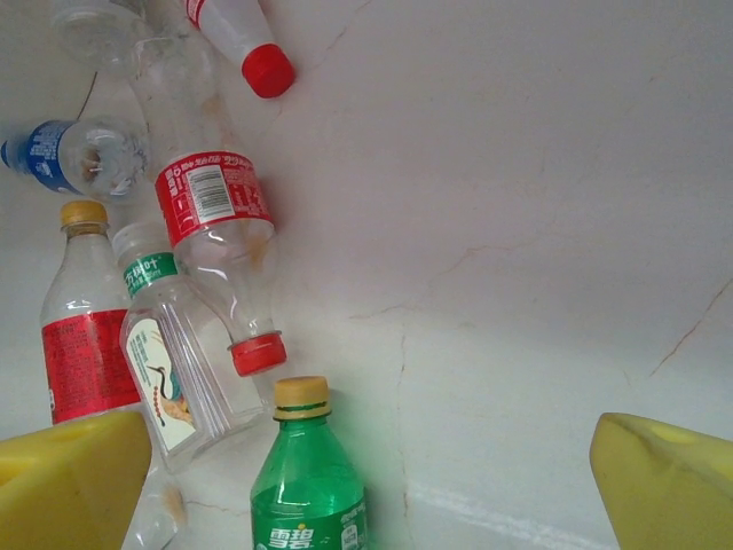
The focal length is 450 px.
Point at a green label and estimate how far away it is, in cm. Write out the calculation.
Location: (339, 532)
Opposite edges: (253, 532), (365, 524)
Span in pixels = √((365 − 253)² + (532 − 524)²) = 112 px
Real span ≈ 5.7 cm
Distance = focal length × real span ÷ span in pixels = 450 × 5.7 ÷ 112 = 22.9 cm
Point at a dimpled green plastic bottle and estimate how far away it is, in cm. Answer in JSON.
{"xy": [306, 497], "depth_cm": 22.0}
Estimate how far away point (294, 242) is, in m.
0.294
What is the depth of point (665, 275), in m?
0.204
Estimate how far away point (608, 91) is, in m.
0.219
